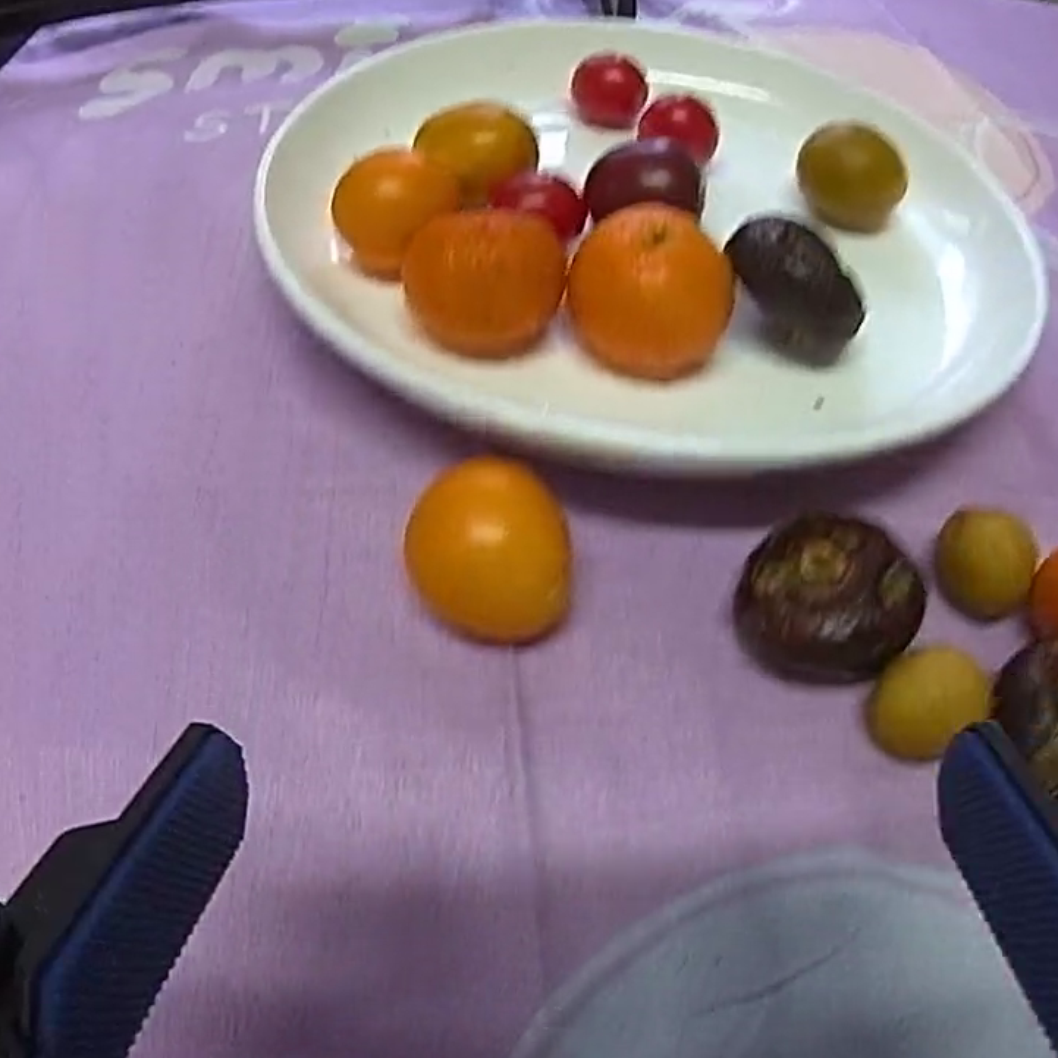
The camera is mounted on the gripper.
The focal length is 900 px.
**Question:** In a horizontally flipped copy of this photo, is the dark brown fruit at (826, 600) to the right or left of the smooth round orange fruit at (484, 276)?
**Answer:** left

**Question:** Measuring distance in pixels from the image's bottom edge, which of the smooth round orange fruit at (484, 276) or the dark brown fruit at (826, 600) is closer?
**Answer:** the dark brown fruit

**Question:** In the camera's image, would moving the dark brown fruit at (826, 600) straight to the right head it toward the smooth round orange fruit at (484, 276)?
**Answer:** no

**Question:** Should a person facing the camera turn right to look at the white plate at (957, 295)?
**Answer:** no

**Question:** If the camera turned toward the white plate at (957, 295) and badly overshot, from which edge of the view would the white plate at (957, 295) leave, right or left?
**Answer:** left

